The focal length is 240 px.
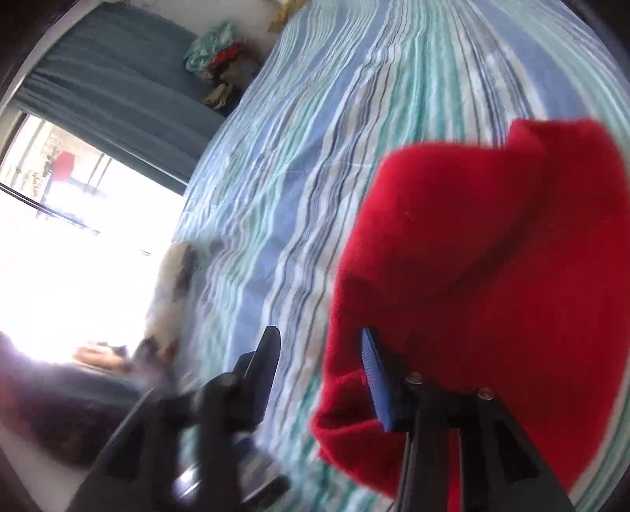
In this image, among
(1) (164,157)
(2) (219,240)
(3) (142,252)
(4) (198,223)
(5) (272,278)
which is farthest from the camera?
(3) (142,252)

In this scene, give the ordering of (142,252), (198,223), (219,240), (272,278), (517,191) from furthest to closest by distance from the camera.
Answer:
(142,252) → (198,223) → (219,240) → (272,278) → (517,191)

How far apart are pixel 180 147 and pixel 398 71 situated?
160.6cm

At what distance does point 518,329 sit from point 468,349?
2.8 centimetres

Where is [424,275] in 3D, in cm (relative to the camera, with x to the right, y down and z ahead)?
(5.3, 0.4, 11.2)

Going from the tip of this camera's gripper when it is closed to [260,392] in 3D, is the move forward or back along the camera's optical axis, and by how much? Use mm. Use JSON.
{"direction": "back", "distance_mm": 53}

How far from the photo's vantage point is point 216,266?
345mm

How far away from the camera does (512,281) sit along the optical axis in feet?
0.305

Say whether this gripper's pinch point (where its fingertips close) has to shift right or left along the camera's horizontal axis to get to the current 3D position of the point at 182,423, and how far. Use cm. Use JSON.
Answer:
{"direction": "left", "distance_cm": 4.4}

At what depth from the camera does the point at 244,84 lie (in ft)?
4.605

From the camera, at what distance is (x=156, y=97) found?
104.2cm

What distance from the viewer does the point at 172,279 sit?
16.47 inches

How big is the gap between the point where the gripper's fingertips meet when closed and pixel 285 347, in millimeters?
75

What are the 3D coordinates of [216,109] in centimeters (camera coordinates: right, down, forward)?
(-73.7, -115.7, 137.5)

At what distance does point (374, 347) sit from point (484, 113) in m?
0.203

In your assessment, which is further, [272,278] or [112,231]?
[112,231]

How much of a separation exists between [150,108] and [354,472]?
1.890 meters

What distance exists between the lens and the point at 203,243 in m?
0.422

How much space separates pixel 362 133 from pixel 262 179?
17.1cm

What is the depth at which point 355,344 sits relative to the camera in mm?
113

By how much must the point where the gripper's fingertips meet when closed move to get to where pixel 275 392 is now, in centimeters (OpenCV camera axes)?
(-3.7, 6.9, 5.5)

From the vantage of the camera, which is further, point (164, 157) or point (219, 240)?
point (164, 157)

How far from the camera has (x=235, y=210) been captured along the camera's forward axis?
0.366 meters

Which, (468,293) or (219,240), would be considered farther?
(219,240)

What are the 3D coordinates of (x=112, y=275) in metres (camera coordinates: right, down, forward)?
(-1.575, 0.059, 1.365)

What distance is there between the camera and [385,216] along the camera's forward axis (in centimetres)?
11.7

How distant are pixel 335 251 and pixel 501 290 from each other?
128 millimetres
